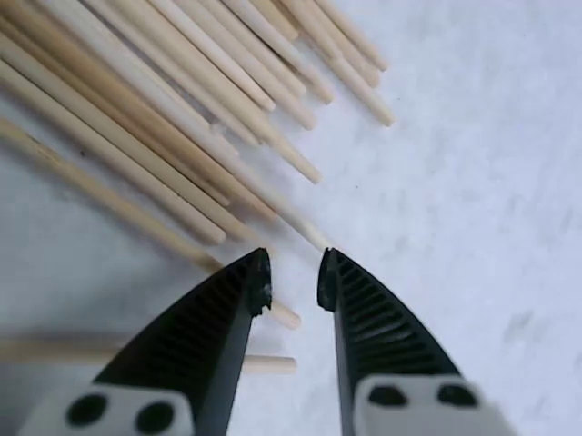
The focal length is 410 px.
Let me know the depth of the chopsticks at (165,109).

13.1 centimeters.

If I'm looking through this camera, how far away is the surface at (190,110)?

13.5 centimeters.

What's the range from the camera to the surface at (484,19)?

18.2 centimeters.

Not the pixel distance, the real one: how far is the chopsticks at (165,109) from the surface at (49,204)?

4.6 centimeters.

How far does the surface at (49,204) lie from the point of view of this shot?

12.8 centimeters.

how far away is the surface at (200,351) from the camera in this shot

9.1 centimeters.

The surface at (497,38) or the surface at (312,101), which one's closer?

The surface at (312,101).

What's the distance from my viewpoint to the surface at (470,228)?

18.4 centimeters.

